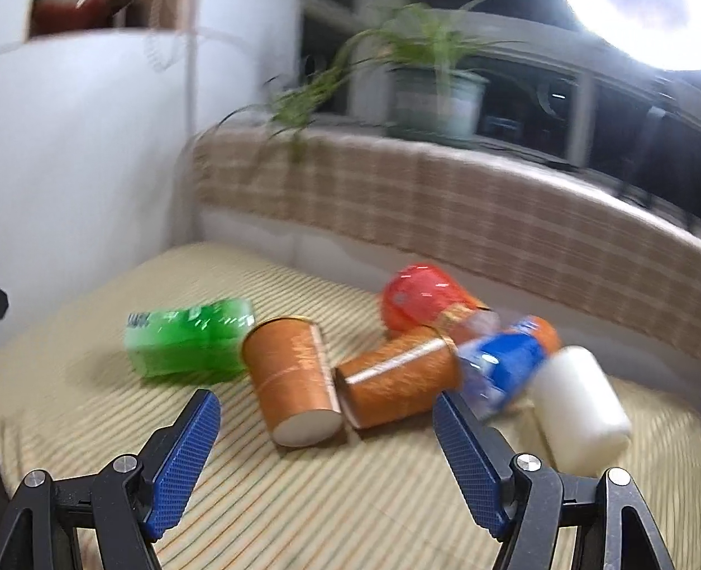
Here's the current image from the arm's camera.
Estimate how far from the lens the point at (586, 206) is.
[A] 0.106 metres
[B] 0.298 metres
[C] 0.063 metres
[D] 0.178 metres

[B]

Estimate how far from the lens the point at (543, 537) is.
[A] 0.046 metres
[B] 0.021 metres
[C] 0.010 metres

[A]

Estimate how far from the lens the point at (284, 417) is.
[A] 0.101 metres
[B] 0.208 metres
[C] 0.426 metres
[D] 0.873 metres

[B]

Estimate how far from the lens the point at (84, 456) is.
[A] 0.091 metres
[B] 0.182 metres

[B]

